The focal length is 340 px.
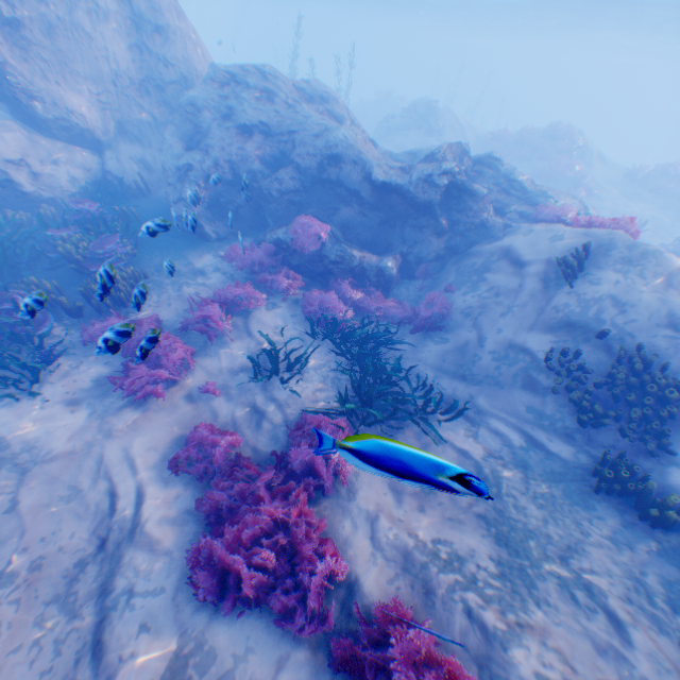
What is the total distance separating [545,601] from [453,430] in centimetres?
325

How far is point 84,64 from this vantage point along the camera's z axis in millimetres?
12250

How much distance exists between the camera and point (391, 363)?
8398mm

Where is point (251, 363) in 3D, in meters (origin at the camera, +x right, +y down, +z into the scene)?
(-2.18, 0.59, 8.36)

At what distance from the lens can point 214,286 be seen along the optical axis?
9867 millimetres

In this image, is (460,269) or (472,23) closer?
(460,269)

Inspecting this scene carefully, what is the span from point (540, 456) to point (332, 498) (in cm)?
437

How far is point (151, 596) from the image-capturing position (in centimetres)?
452

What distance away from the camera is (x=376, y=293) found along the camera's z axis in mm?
10914

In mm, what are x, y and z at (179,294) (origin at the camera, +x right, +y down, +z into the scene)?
(-4516, -1267, 9539)

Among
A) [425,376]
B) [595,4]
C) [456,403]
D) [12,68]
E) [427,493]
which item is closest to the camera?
[427,493]

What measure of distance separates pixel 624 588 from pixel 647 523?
1590 mm

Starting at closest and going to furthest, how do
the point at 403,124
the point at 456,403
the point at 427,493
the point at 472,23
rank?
1. the point at 427,493
2. the point at 456,403
3. the point at 403,124
4. the point at 472,23

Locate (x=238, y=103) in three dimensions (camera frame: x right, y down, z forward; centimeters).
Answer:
(-377, -879, 1265)

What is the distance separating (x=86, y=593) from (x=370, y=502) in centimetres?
417

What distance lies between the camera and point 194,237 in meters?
11.4

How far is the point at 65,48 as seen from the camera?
11.8m

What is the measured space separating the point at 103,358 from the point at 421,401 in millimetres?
7576

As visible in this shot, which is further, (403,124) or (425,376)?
(403,124)

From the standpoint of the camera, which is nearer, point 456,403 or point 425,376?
point 456,403

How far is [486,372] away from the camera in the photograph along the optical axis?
28.6ft

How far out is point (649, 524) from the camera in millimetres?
5680

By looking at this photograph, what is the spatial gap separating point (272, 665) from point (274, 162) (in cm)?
1329
